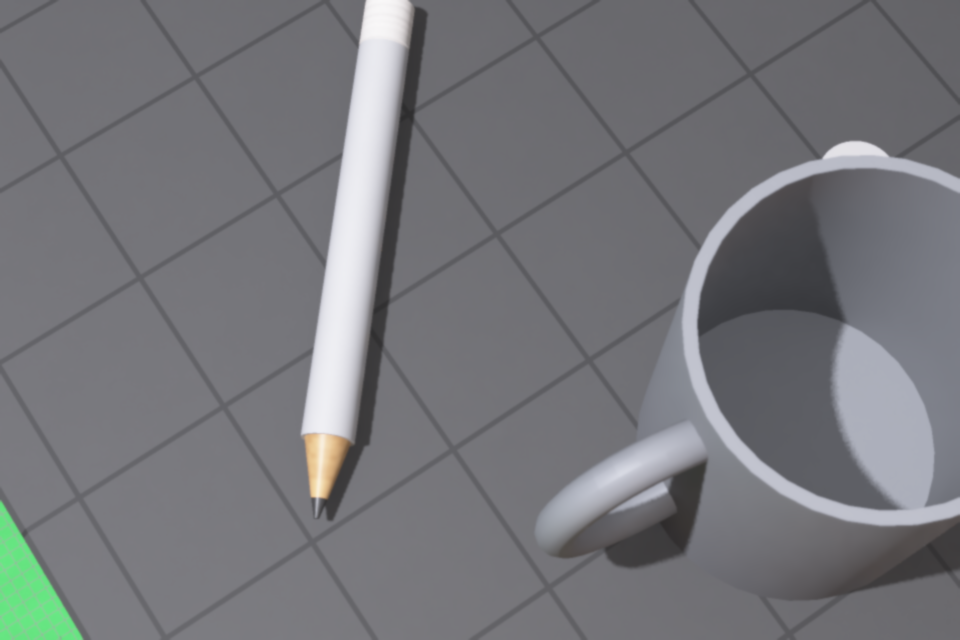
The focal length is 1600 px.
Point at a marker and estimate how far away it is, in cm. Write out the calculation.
Location: (355, 244)
Opposite edges: (328, 254), (379, 262)
Size in the image = √((379 - 328)² + (262 - 254)²) = 52 px
Real size ≈ 1.3 cm
Depth = focal length × real size / size in the image = 1600 × 1.3 / 52 = 40.0 cm
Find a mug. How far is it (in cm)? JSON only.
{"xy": [800, 388], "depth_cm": 42.2}
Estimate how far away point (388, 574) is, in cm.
41.0
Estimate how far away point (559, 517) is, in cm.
34.3
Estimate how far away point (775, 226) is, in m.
0.365
